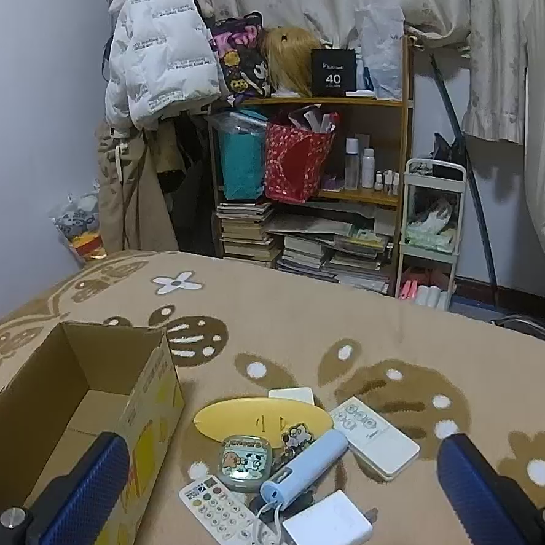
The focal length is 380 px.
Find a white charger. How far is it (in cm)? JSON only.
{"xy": [330, 528], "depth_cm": 28.5}
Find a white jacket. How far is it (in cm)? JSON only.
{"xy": [163, 59], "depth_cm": 84.3}
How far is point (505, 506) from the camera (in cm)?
7.1
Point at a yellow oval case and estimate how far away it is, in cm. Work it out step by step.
Pixel: (265, 418)
Endpoints: (197, 413), (329, 429)
Span in pixels = √((329 - 197)² + (429 - 413)²) = 133 px
Physical span ≈ 14.2 cm
Distance = focal length · physical span / span in pixels = 380 · 14.2 / 133 = 40.6 cm
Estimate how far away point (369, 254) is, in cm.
127.3
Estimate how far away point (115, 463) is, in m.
0.097
